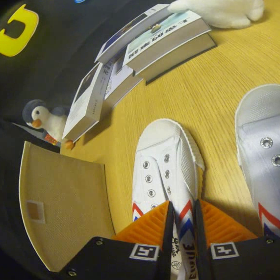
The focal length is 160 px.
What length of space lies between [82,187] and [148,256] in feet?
0.813

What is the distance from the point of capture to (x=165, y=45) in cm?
22.6

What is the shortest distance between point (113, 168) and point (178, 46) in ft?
0.943

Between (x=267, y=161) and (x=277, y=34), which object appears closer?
(x=267, y=161)

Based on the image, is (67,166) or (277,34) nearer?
(277,34)

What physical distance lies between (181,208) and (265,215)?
2.75 inches

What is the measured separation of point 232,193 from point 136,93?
293 mm

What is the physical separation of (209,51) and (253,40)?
83 mm

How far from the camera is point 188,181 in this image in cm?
13.3

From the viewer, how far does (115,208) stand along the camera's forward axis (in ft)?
0.924

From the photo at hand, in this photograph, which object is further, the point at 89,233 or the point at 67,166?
the point at 67,166

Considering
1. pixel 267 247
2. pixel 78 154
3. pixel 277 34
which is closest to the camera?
pixel 267 247

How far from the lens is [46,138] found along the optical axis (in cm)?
55.4

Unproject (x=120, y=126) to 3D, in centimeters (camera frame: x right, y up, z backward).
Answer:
(-4.3, 3.2, -34.5)

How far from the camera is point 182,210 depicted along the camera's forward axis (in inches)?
4.80

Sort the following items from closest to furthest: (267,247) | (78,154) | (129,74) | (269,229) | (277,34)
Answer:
1. (267,247)
2. (269,229)
3. (277,34)
4. (129,74)
5. (78,154)

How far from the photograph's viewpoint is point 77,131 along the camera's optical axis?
15.53 inches

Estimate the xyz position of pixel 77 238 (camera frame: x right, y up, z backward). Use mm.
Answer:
(-117, -177, -201)

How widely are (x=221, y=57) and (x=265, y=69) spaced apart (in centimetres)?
8.2

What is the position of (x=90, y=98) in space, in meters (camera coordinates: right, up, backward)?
(-0.121, 0.108, -0.358)

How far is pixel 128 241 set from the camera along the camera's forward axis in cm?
8.0

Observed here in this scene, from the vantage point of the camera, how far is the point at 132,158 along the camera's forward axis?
283 millimetres

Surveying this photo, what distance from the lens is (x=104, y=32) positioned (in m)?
0.513
